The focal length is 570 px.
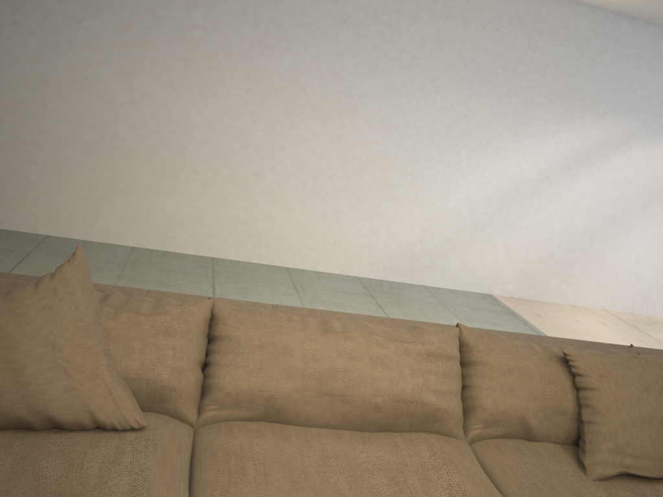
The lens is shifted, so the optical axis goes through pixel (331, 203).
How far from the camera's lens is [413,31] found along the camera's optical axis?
14.3 feet

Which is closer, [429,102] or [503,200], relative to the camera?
[429,102]

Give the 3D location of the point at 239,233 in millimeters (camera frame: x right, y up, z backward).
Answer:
(-705, -229, -4403)

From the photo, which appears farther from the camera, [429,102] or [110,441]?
[429,102]

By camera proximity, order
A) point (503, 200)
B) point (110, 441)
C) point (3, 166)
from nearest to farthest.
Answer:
point (110, 441)
point (3, 166)
point (503, 200)

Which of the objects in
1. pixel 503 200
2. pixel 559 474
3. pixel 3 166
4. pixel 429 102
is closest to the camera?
pixel 559 474

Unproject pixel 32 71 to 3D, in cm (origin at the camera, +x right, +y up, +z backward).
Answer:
(-203, 90, -388)

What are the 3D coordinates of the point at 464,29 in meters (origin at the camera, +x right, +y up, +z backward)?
(1.04, 1.36, -4.45)

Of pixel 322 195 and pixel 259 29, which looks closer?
pixel 259 29

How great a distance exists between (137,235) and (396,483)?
328 cm

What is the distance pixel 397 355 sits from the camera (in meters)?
1.66

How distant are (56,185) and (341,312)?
298 centimetres

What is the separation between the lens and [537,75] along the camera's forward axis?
15.3 ft

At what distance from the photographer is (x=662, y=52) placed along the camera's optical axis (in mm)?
4851

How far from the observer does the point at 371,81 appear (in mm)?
4384

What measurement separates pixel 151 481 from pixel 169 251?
10.5ft

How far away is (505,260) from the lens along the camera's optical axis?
4.93 meters

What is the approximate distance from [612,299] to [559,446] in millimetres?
3947

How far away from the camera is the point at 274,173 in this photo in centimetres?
437

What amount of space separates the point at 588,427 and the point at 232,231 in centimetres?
312

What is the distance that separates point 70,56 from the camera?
12.8ft

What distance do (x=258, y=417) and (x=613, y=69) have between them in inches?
176

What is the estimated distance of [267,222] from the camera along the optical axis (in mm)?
4431
